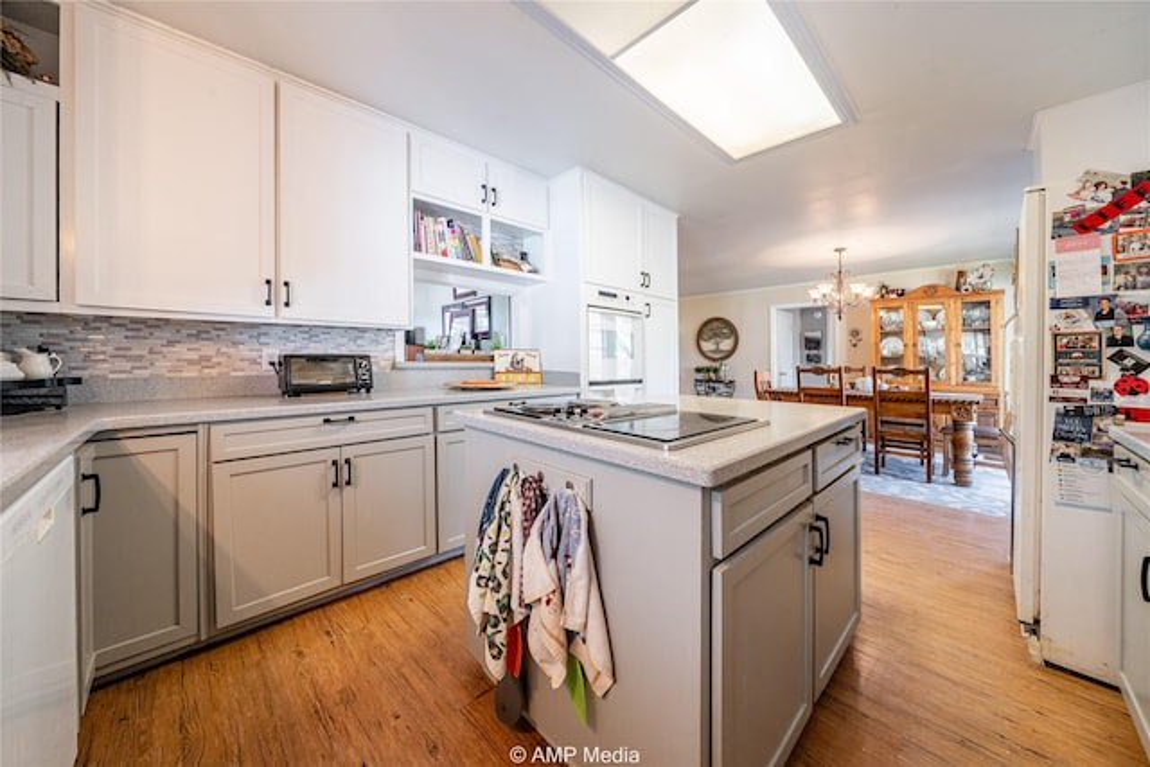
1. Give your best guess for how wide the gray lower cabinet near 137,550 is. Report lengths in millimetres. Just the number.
360
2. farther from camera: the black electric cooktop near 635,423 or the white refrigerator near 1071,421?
white refrigerator
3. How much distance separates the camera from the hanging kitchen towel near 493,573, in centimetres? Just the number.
127.7
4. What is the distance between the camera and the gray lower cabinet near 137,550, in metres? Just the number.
1.577
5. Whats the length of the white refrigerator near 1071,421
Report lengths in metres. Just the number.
1.597
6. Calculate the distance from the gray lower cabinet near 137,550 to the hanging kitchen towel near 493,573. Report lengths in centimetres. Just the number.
119.9
